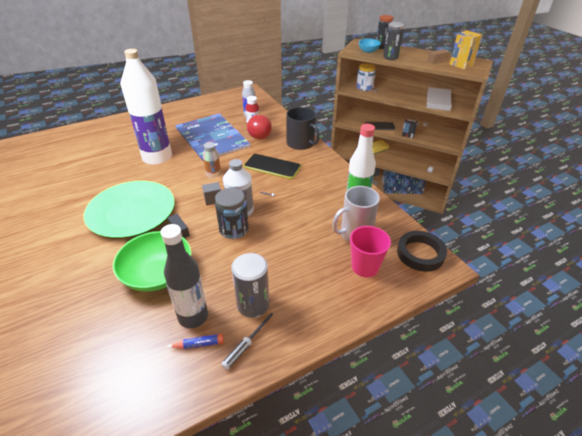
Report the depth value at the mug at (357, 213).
0.899 m
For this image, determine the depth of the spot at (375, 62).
1.891 m
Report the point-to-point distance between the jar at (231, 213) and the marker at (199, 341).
0.290 m
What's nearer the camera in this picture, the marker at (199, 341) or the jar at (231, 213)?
the marker
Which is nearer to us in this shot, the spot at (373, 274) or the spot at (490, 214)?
the spot at (373, 274)
